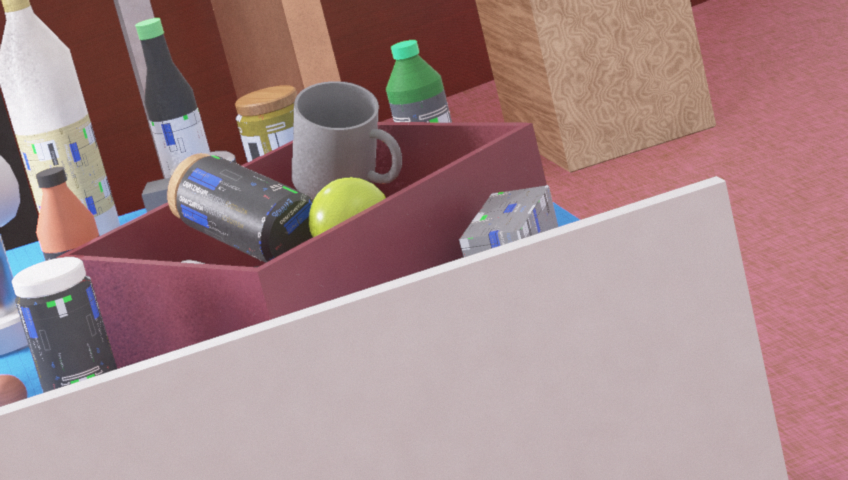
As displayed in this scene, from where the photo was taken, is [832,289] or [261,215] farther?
[832,289]

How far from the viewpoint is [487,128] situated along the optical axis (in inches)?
97.94

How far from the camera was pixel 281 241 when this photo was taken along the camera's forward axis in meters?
2.353

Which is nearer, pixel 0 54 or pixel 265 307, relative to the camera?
pixel 265 307

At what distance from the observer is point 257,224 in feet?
7.681

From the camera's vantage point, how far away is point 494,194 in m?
2.384

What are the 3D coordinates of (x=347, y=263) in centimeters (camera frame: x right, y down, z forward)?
(-7.2, 2.2, 227.3)

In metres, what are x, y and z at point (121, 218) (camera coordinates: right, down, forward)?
(-0.372, -0.026, 2.957)

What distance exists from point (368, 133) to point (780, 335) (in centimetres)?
140.8

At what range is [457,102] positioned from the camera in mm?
5620

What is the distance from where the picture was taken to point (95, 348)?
2248 millimetres

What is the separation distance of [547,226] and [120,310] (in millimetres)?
427

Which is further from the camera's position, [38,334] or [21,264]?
[21,264]

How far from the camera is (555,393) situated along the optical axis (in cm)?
207.6

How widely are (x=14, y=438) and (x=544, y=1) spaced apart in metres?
2.924

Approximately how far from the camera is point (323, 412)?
2.022m

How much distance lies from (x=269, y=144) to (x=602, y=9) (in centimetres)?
199.2
